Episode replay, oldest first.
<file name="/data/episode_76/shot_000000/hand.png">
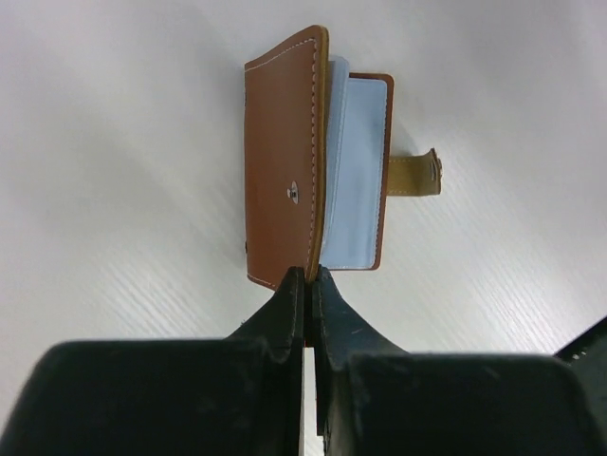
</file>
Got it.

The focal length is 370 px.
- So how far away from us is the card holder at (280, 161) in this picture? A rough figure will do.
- Its depth is about 143 mm.
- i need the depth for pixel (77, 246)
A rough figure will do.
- Its depth is about 187 mm.
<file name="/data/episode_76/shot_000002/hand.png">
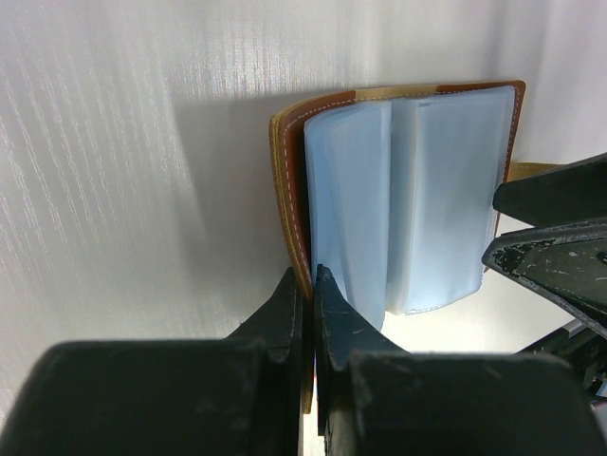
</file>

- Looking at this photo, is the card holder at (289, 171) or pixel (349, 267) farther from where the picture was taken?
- It's pixel (349, 267).
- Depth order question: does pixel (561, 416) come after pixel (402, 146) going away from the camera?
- No.
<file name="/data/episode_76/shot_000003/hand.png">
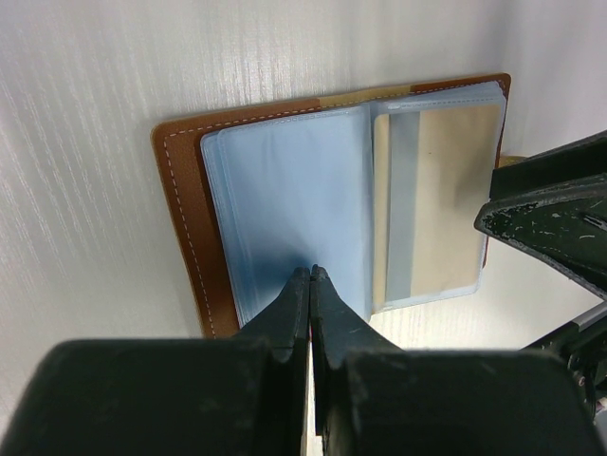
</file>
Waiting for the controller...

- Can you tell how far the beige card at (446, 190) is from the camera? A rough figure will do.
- I'd estimate 163 mm.
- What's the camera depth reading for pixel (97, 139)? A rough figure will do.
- The camera is 105 mm from pixel (97, 139).
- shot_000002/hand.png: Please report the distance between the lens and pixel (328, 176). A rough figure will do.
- Roughly 112 mm from the viewpoint.
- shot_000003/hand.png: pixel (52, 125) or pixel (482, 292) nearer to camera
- Pixel (52, 125) is the nearer one.
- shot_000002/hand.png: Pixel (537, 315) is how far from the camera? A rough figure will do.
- It's 281 mm away.
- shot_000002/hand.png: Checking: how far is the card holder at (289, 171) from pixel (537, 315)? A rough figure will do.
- Roughly 267 mm.
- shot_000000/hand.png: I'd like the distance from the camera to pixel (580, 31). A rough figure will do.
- Approximately 195 mm.
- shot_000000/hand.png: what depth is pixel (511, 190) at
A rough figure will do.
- Depth: 211 mm.
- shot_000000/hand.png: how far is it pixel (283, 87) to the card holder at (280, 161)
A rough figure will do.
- Around 27 mm.
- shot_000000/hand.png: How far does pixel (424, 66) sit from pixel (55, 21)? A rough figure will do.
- It's about 174 mm.
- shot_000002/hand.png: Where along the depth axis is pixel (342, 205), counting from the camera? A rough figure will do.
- I'd say 121 mm.
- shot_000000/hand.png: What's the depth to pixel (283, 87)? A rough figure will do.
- Looks like 134 mm.
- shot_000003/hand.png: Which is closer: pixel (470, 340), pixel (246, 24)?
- Looks like pixel (246, 24).
